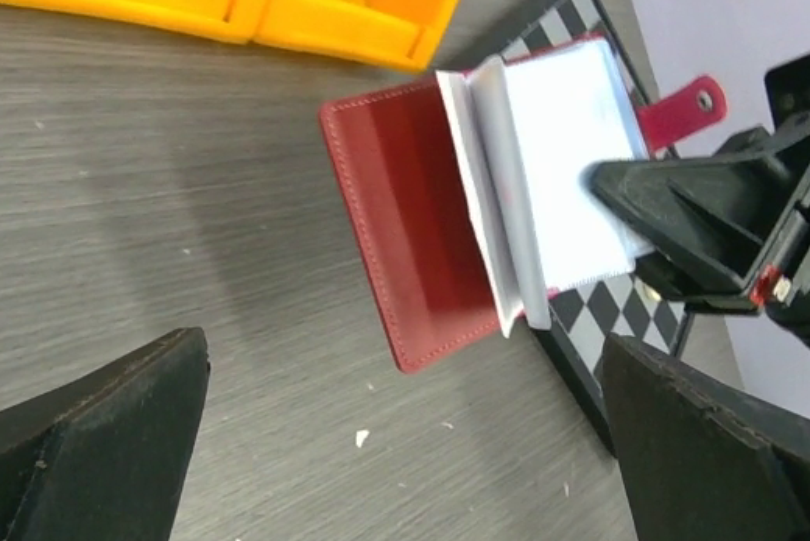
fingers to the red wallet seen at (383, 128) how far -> 4.6 in.
